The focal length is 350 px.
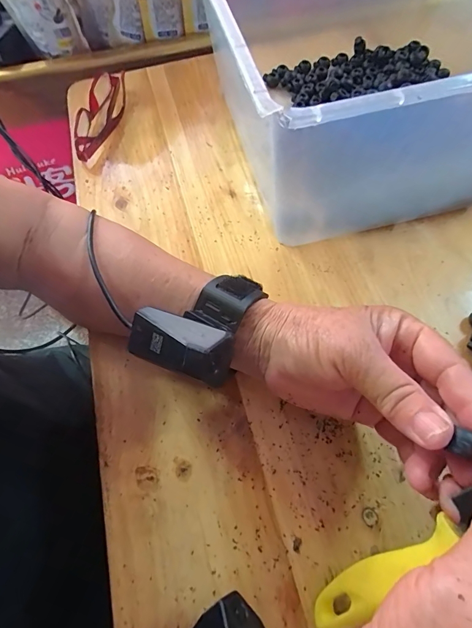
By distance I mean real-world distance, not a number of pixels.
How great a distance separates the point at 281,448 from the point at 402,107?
0.22 m

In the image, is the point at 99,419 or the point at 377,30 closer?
the point at 99,419

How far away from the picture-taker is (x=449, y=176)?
0.905 ft

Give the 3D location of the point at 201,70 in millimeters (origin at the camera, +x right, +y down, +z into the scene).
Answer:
(-43, -307, 446)

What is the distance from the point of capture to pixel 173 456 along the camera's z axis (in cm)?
24.6

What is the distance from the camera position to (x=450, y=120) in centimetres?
21.2

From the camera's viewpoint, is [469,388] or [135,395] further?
[135,395]

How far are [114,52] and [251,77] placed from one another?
400 millimetres

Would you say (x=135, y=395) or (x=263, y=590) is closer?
(x=263, y=590)

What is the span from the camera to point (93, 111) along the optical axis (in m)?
0.40

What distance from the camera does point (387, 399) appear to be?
0.568 feet

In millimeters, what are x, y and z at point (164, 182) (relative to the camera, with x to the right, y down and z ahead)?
(-73, -135, 364)

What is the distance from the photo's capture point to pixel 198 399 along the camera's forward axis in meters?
0.26

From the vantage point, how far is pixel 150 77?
442 millimetres

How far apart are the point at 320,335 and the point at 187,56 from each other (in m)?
0.45

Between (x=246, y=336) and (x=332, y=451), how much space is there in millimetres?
101

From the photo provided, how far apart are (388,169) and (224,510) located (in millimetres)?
261

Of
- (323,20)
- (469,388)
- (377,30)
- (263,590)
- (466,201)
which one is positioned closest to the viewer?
(469,388)

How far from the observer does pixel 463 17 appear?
1.682ft

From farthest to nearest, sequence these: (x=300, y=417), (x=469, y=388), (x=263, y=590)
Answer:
(x=300, y=417) > (x=263, y=590) > (x=469, y=388)

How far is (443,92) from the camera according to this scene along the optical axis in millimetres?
186

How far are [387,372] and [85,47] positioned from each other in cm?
56.5

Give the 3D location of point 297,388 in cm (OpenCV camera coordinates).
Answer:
(3.8, 4.6, 21.8)
